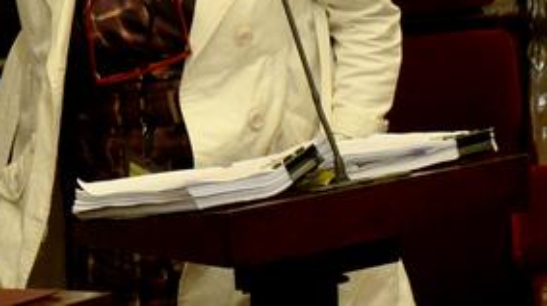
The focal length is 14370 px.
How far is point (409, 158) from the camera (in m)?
17.327
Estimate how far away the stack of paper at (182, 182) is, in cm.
1729.3
